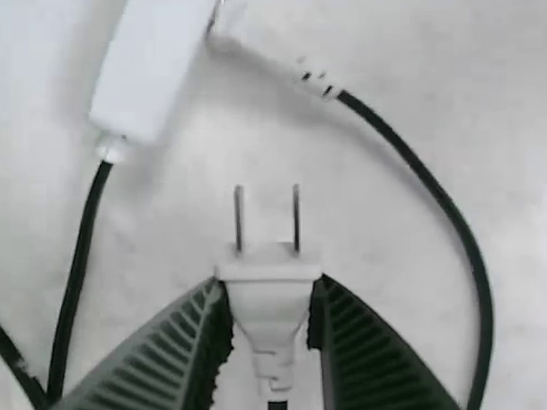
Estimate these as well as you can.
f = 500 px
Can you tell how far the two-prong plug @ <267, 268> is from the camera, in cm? 11.9 cm
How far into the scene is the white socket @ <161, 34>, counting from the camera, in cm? 11.9 cm
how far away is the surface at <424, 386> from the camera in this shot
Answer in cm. 8.9 cm
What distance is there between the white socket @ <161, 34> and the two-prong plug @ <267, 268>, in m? 0.061 m
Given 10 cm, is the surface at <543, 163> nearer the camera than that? No
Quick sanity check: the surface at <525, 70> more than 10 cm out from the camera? Yes
